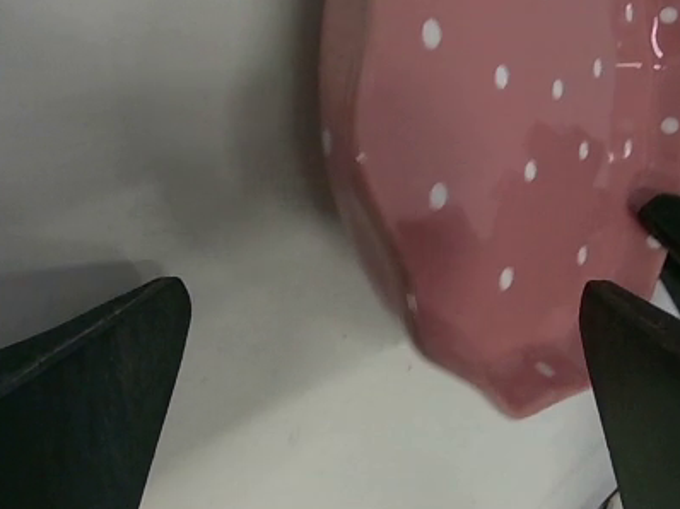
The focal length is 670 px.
- the racked pink plate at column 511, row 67 horizontal side vs hand: right
